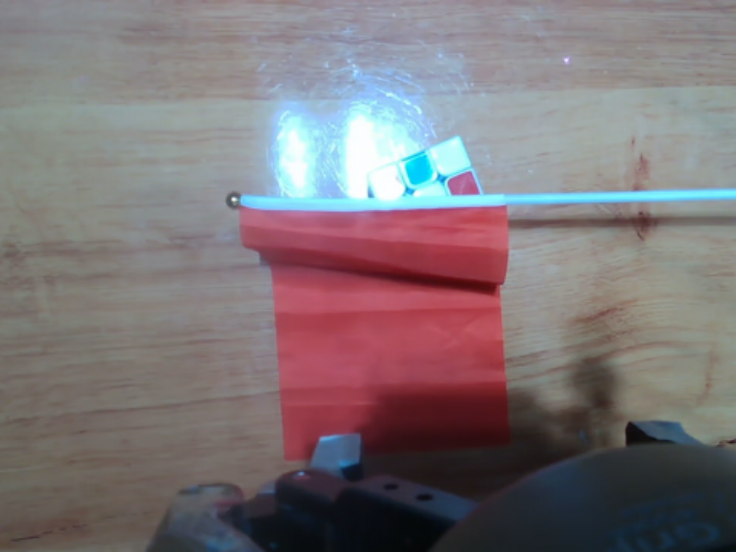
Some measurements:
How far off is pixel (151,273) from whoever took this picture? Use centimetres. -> Somewhere near 42.4 cm.
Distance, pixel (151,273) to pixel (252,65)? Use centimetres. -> Close to 14.1 cm.
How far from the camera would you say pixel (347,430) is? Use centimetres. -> The depth is 42.5 cm.
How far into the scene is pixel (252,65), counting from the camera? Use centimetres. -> Close to 42.3 cm.
